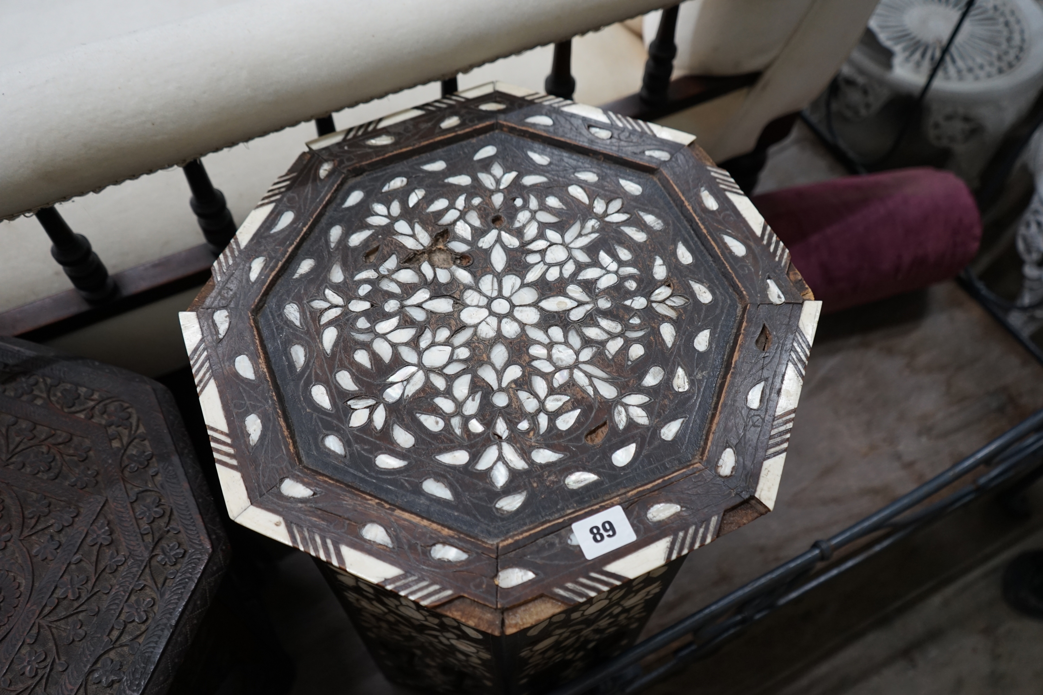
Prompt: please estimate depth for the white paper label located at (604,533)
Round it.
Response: 81 cm

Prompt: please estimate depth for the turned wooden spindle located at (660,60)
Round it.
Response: 113 cm

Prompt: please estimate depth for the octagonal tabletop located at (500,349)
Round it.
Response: 87 cm

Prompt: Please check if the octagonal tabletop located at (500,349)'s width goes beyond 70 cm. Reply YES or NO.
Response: NO

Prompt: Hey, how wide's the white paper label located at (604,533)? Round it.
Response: 3 cm

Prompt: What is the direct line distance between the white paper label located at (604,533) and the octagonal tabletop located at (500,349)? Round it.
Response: 15 cm

